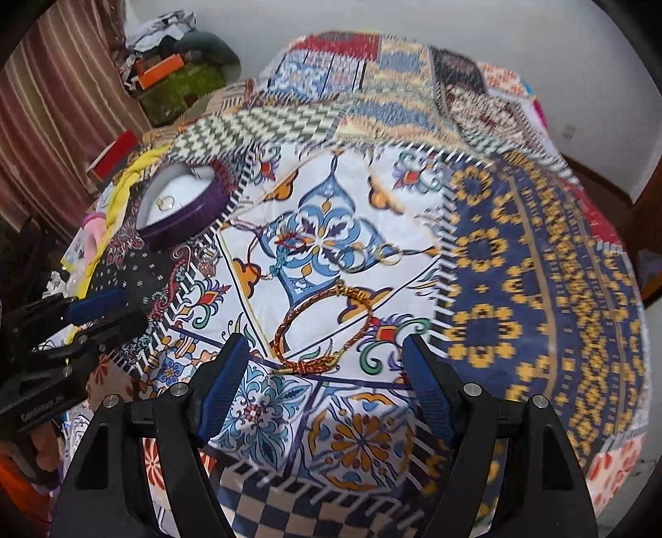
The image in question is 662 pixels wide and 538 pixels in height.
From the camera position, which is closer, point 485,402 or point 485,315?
point 485,402

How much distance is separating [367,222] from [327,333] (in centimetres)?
9.4

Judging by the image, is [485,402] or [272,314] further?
[272,314]

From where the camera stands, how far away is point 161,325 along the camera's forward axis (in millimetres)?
176

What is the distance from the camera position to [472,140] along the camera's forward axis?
295 mm

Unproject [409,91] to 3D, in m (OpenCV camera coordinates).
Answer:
(0.183, -0.383, 0.414)

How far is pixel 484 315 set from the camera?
0.389ft

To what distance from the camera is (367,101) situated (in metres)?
0.332

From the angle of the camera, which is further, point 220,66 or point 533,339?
point 220,66

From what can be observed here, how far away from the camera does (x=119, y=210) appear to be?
1.268 ft

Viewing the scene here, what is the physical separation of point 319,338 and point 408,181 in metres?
0.148

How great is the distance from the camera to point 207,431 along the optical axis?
6.3 centimetres

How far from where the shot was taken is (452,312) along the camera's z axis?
134 millimetres

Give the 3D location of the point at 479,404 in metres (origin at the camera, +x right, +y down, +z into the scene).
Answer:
(0.050, 0.042, 0.062)

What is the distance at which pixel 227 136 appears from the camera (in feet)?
0.943

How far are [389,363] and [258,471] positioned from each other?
9.7 centimetres

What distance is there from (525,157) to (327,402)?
311 mm
